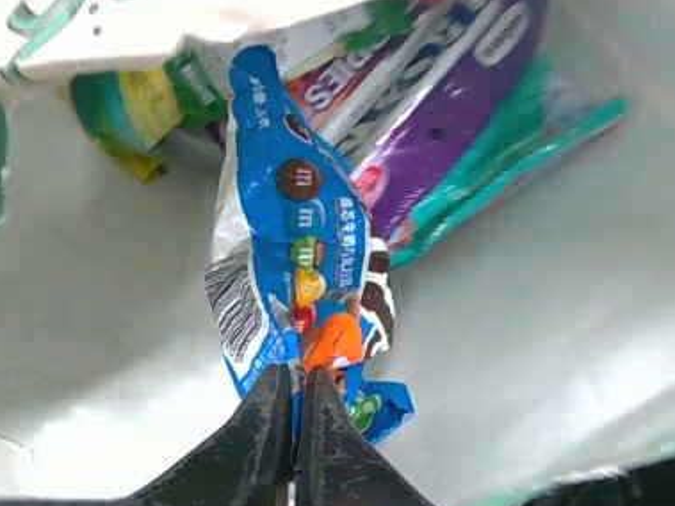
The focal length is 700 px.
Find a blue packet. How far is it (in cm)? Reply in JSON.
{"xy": [300, 298], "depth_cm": 16.3}
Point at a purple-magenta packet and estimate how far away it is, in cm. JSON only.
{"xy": [453, 98], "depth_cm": 22.4}
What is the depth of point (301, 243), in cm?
17.1
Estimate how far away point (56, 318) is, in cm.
27.4
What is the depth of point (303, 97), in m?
0.231
